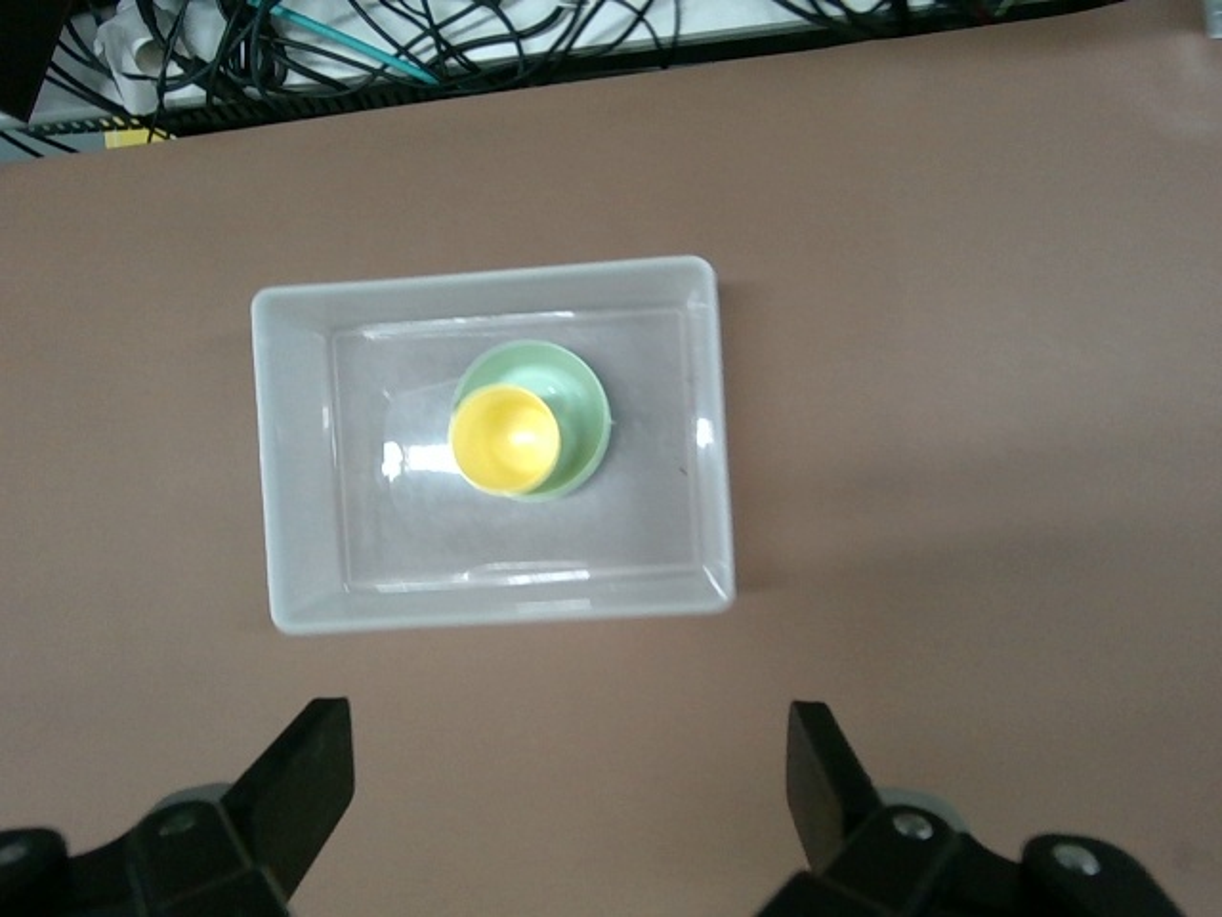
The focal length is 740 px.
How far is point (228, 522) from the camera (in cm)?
61.2
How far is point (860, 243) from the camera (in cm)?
59.2
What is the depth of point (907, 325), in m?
0.591
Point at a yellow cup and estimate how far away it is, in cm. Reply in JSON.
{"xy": [503, 428], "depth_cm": 52.6}
